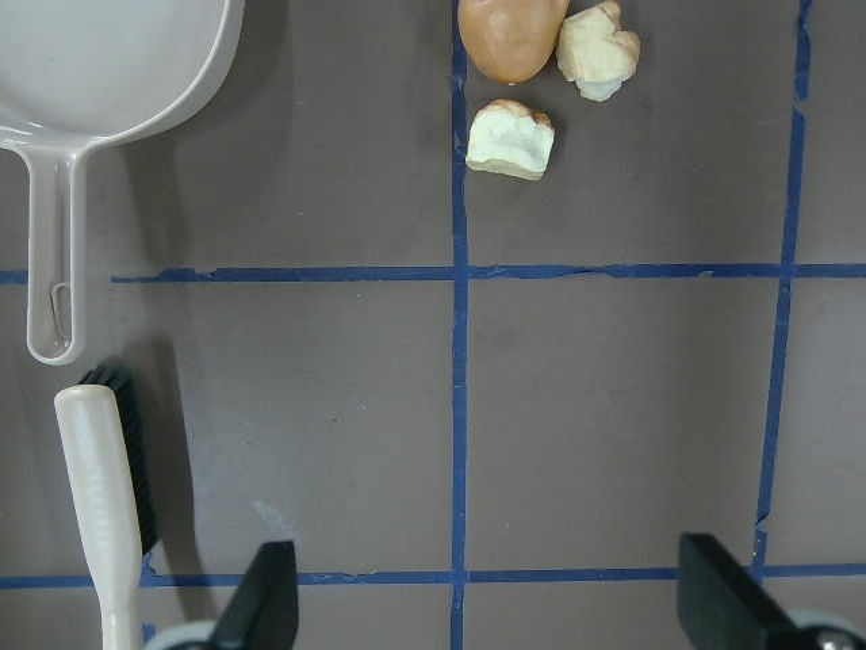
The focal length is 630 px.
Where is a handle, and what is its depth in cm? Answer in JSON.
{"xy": [58, 182], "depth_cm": 37.6}
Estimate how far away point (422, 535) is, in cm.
48.8
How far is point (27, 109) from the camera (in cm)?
42.9
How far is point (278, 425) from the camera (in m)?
0.47
